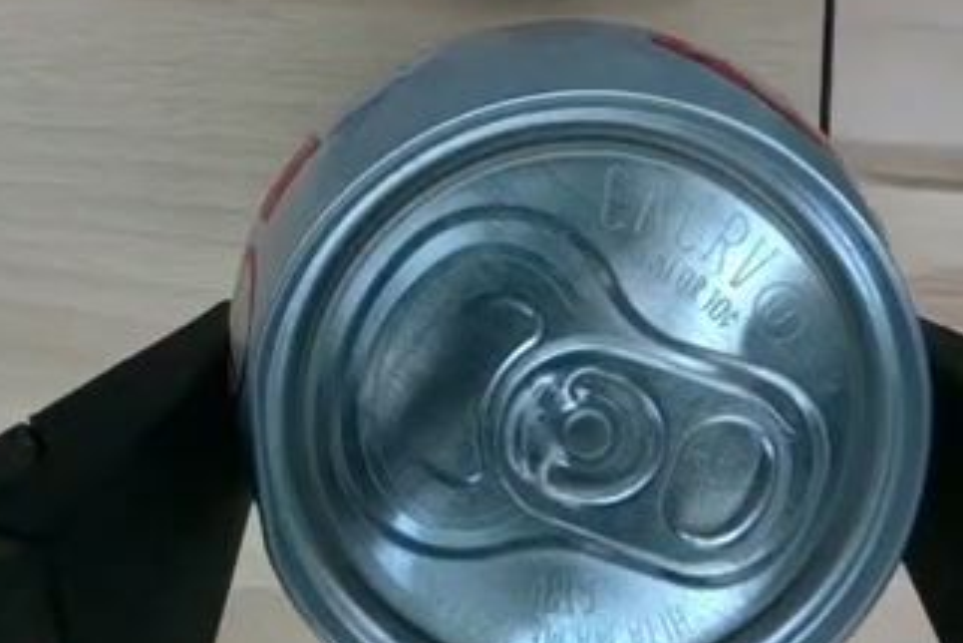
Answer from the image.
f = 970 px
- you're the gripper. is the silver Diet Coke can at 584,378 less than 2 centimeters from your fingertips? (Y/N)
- N
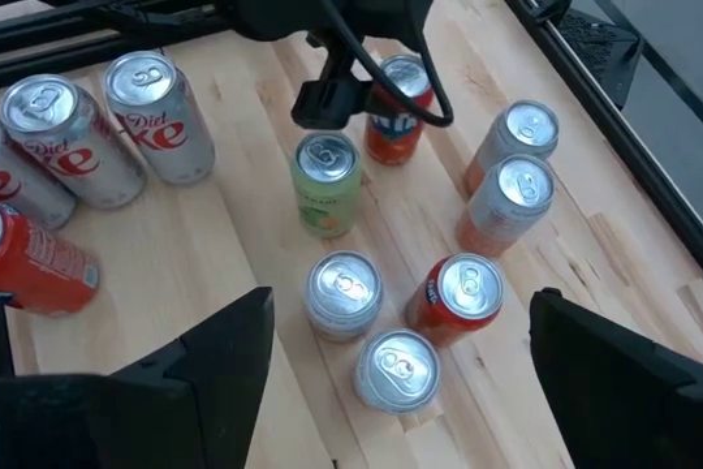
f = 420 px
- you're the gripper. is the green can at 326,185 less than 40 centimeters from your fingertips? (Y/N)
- Y
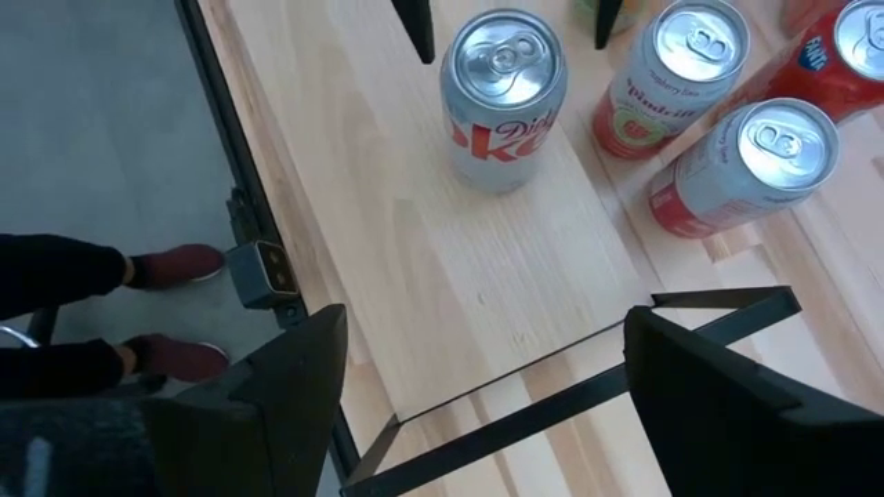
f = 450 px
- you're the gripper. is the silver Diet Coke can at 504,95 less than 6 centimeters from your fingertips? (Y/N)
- N
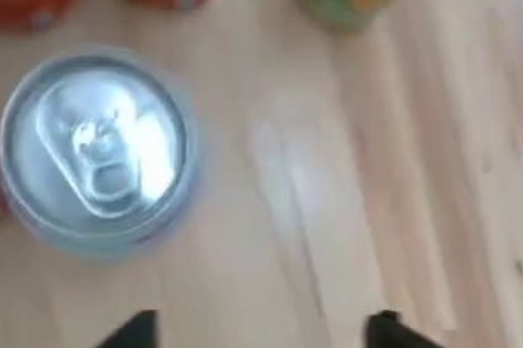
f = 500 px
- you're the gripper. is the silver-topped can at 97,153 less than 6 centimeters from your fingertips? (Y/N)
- N
